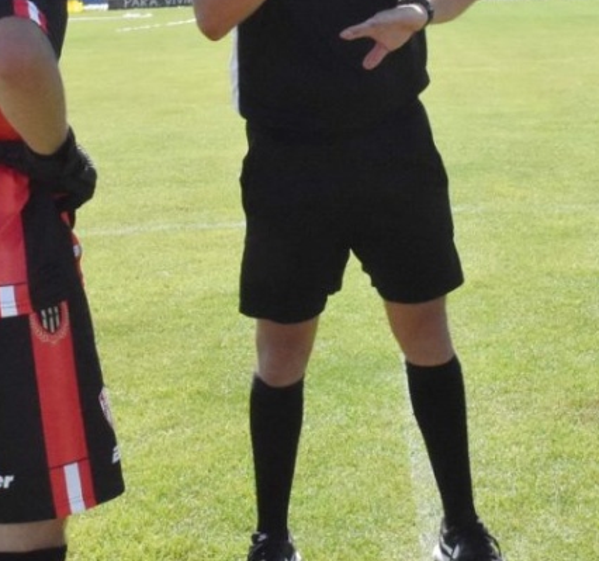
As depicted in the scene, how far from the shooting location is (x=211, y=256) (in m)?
7.96

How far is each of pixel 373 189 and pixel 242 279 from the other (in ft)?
1.61

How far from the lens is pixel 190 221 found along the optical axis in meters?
8.98

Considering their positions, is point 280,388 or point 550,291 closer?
point 280,388

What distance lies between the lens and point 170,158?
1155 centimetres

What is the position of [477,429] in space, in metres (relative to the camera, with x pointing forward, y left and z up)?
(4.98, -0.68, -0.57)

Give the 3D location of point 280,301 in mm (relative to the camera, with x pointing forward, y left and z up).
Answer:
(3847, 55, -60)

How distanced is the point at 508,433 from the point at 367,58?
191 centimetres

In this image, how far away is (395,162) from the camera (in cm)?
374

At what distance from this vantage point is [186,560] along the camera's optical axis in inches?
161

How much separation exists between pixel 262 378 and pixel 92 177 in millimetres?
1456

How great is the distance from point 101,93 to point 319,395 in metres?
12.0

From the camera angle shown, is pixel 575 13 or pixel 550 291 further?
pixel 575 13

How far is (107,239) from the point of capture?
8.52m

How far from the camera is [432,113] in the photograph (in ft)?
43.5

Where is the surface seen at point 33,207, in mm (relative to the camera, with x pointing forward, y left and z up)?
(2584, 522, 145)

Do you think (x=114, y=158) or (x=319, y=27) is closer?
(x=319, y=27)

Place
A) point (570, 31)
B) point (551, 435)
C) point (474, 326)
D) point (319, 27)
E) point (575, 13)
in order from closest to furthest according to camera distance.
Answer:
1. point (319, 27)
2. point (551, 435)
3. point (474, 326)
4. point (570, 31)
5. point (575, 13)

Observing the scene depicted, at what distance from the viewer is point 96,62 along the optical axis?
21.4m

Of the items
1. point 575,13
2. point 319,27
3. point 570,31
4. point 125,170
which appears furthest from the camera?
point 575,13

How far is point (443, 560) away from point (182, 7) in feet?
116

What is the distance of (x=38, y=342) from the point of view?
2.57 m

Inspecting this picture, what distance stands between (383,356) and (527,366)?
711 mm
